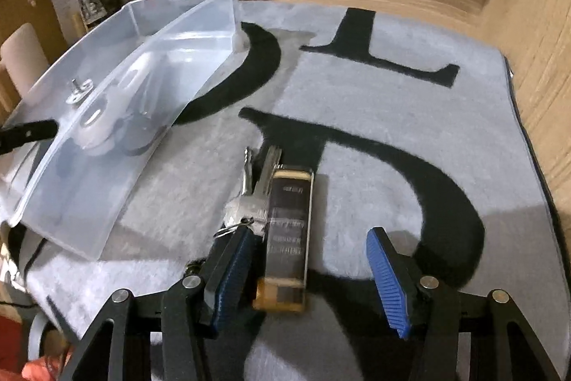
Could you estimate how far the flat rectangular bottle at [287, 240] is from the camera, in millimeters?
The depth is 120 millimeters.
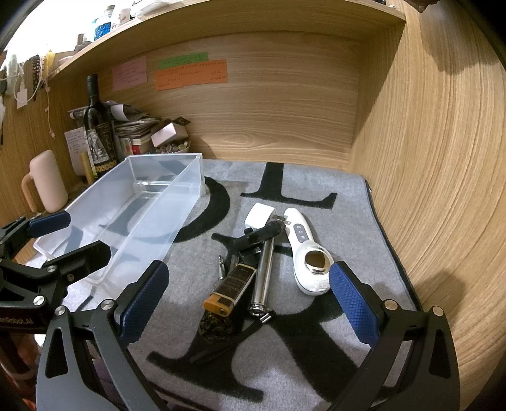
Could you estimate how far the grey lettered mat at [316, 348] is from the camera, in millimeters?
The depth is 136 millimeters.
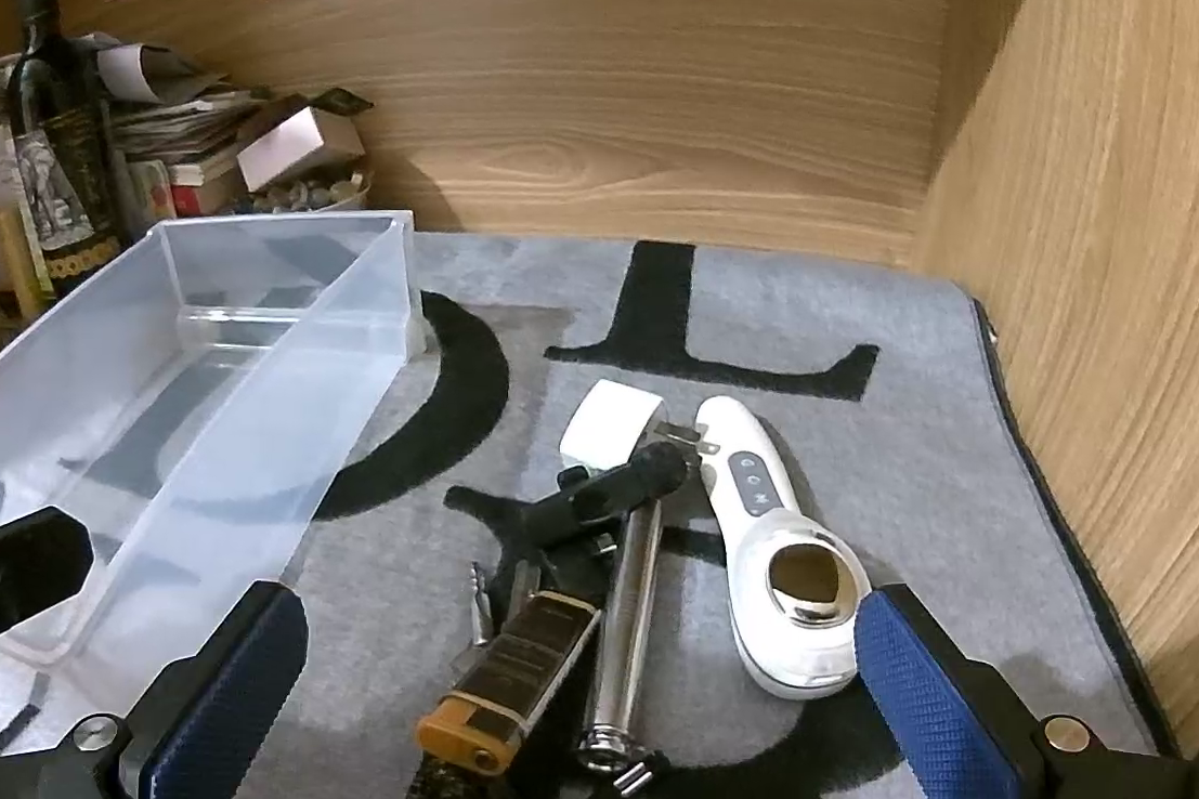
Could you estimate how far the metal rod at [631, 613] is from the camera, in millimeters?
The depth is 202 millimeters.
